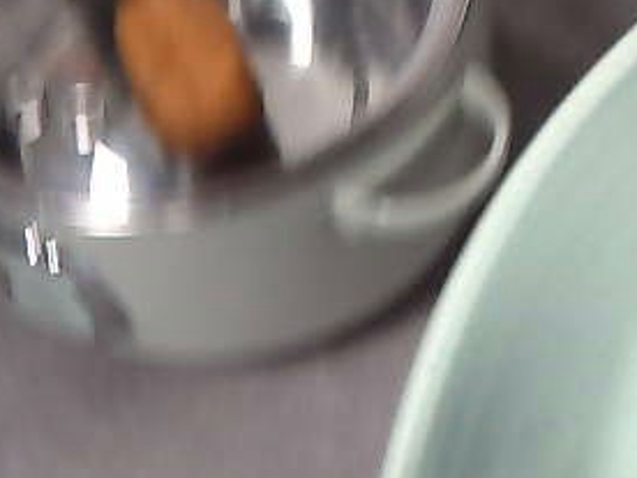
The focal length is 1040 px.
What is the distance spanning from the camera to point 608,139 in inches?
5.24

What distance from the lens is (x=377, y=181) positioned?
1.211 feet

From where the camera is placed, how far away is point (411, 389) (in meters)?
0.113

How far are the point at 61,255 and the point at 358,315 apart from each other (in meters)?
0.127

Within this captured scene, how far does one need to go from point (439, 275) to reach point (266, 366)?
3.52 inches

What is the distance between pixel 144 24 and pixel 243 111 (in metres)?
0.056

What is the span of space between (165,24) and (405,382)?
181 mm

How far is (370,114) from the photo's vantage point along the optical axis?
36.7cm

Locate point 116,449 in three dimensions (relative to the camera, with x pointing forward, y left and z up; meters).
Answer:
(0.458, 0.089, -0.093)

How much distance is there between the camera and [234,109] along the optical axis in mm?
441

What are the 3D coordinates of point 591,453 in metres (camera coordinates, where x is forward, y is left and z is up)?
(0.148, -0.040, -0.031)

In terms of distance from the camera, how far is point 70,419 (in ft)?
1.542

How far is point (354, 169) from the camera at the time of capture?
0.363 meters

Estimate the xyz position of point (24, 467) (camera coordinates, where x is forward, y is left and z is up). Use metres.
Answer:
(0.461, 0.130, -0.101)

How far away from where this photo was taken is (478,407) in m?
0.130

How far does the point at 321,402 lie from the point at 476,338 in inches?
13.20

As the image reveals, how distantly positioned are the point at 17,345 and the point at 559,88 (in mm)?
289

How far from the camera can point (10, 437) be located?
47.0 cm
